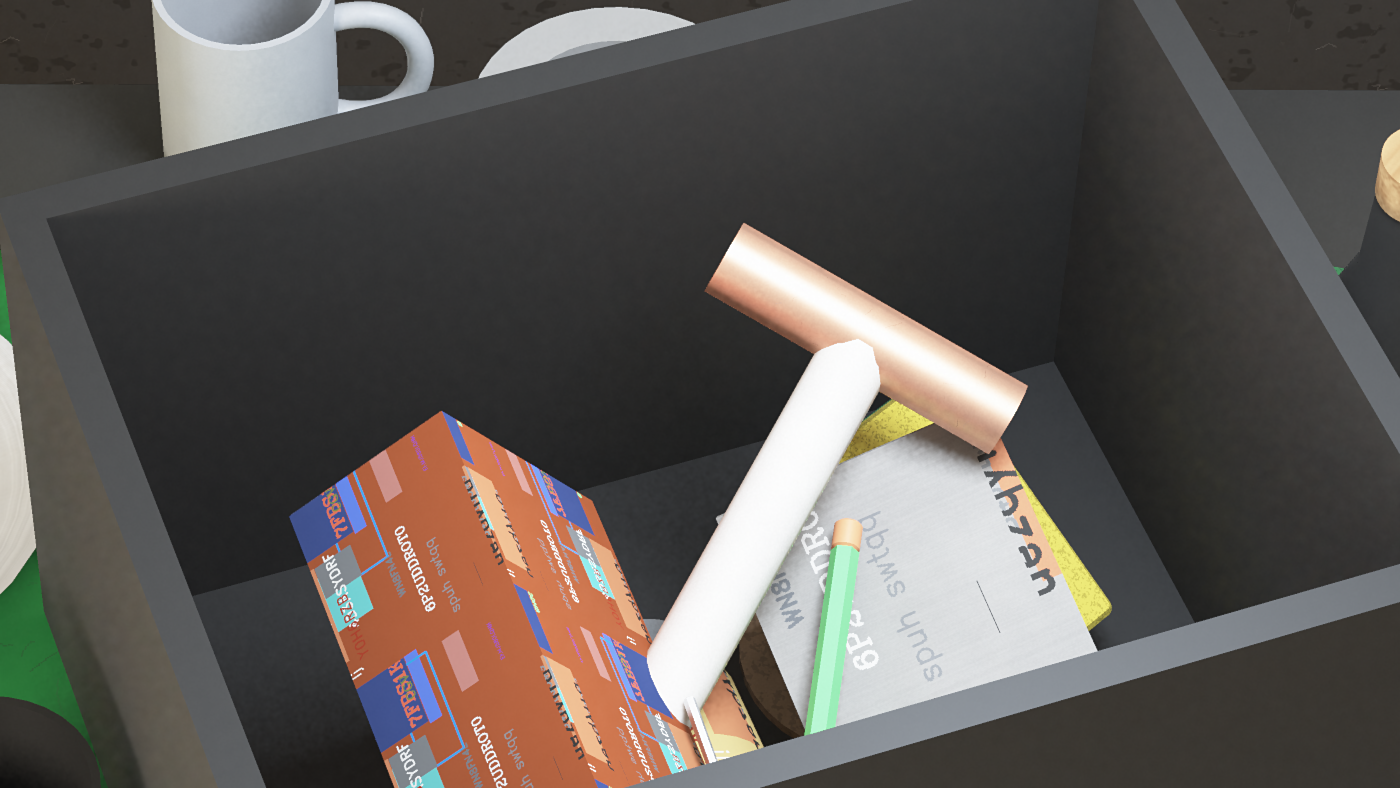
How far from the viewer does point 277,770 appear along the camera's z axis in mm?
1772

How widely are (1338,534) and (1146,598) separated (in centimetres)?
17.5

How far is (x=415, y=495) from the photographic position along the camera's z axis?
1.634m

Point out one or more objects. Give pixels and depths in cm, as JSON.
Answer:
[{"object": "mug", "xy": [264, 64], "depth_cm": 187.8}]

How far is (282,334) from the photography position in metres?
1.729

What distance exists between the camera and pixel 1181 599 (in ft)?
6.007

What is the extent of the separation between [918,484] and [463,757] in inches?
8.37

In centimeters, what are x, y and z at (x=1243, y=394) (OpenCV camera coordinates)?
(18.4, 0.0, 171.6)

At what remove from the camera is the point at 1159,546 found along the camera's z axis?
6.036 ft

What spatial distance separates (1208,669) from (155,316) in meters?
0.385

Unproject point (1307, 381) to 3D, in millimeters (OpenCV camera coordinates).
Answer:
(198, -4, 1656)

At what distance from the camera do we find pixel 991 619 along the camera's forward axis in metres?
1.696

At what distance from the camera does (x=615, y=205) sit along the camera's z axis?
174.2 centimetres

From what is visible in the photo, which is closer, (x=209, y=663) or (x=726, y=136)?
(x=209, y=663)

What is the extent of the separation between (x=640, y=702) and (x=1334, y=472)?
9.37 inches

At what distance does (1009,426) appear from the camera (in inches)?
74.03

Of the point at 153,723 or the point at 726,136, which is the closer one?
the point at 153,723

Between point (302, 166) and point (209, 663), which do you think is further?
point (302, 166)
